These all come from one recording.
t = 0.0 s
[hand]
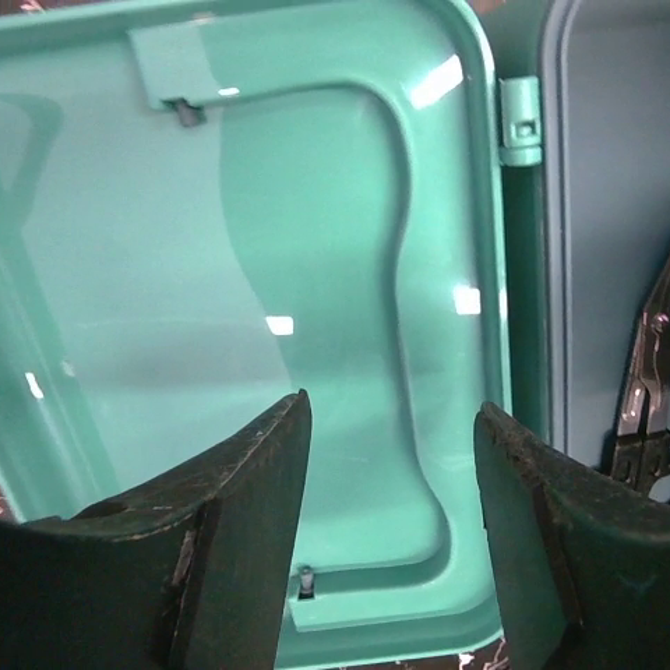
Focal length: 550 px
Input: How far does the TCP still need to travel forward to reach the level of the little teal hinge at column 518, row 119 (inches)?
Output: 1.4
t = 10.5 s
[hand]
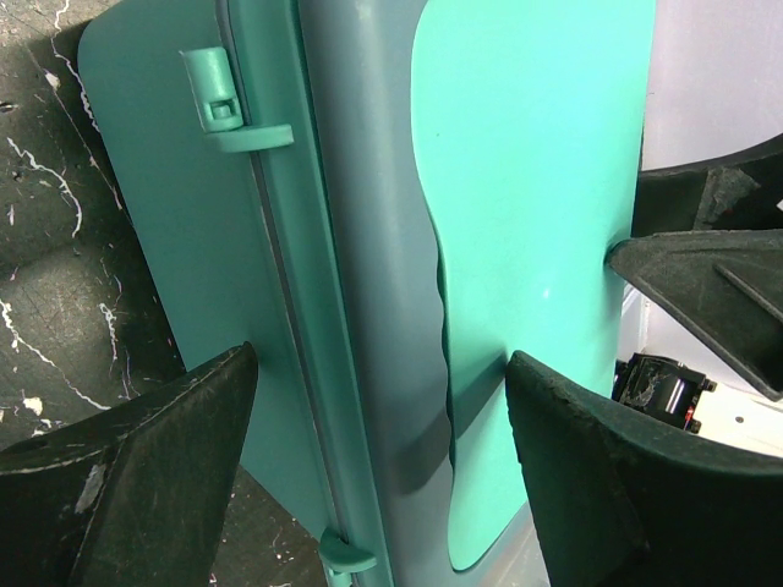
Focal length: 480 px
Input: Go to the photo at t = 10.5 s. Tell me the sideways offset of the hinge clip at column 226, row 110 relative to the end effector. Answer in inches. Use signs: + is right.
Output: -1.1
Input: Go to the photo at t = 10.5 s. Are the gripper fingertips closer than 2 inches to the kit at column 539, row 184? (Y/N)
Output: N
